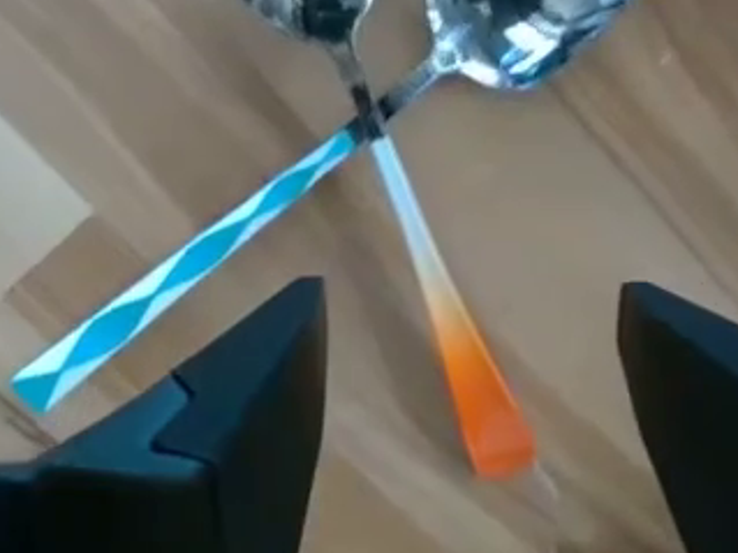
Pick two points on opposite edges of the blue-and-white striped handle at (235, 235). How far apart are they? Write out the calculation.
True span ≈ 10.0 cm
Endpoints: (23, 399), (356, 142)
Span in the image = √((356 − 23)² + (399 − 142)²) = 421 px
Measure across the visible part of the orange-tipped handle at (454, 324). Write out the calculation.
True span ≈ 9.1 cm
Endpoints: (383, 140), (511, 472)
Span in the image = √((511 − 383)² + (472 − 140)²) = 356 px
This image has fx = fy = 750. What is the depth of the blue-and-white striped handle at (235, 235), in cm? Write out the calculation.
Depth = focal length × true span ÷ span in the image = 750 × 10.0 ÷ 421 = 17.8 cm
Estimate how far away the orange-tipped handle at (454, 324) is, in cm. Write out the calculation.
Depth = focal length × true span ÷ span in the image = 750 × 9.1 ÷ 356 = 19.2 cm
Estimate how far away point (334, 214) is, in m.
0.18
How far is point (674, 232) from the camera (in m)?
0.18
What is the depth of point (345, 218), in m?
0.18
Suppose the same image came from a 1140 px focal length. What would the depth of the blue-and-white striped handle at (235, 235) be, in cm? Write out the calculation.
Depth = focal length × true span ÷ span in the image = 1140 × 10.0 ÷ 421 = 27.1 cm
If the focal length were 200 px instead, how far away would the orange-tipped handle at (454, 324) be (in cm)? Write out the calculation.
Depth = focal length × true span ÷ span in the image = 200 × 9.1 ÷ 356 = 5.1 cm
